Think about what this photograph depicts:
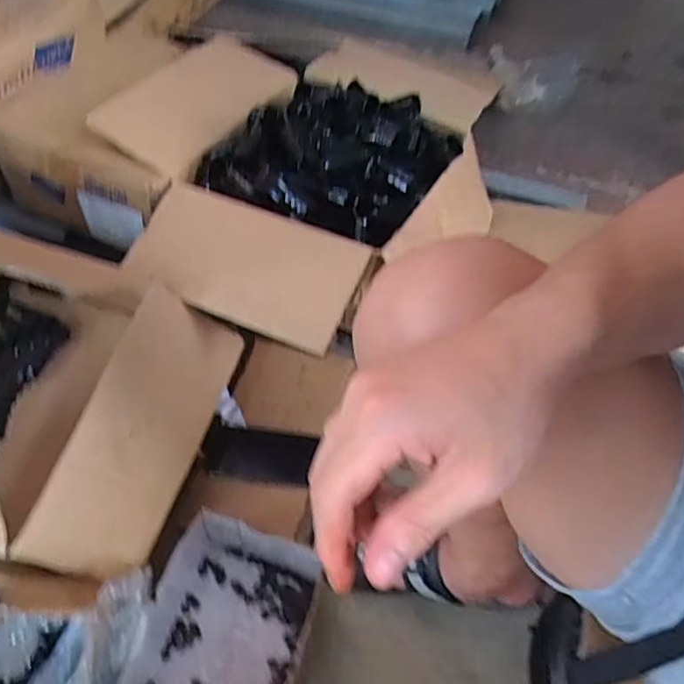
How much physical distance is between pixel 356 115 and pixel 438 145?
0.116m

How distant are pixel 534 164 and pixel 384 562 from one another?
1.024m

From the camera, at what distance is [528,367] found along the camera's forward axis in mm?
270

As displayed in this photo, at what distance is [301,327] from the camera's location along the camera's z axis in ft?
2.118

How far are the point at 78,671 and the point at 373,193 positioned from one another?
584 mm

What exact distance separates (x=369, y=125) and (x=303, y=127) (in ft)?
0.316

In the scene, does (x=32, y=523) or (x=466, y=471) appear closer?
(x=466, y=471)

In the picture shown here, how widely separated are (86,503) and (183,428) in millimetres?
133

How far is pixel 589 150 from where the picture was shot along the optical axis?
1155 millimetres

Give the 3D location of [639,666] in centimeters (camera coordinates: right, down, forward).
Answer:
(21.1, 23.4, 45.7)

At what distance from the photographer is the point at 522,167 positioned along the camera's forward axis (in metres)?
1.127

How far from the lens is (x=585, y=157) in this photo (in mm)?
1148

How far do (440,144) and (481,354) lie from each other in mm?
590

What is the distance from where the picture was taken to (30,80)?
814mm

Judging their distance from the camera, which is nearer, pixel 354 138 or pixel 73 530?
pixel 73 530

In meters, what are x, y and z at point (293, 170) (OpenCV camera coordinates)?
(-0.061, -0.199, 0.689)

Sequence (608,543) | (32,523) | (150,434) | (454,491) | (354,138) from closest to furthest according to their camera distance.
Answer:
(454,491), (608,543), (32,523), (150,434), (354,138)

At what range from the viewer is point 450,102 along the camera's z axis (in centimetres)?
113.3

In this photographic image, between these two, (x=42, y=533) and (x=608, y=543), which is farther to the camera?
(x=42, y=533)

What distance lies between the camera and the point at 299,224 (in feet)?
2.268

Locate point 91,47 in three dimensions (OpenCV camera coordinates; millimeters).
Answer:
(-402, -467, 908)

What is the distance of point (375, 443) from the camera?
0.840 feet

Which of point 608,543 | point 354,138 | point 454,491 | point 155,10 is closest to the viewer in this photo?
point 454,491
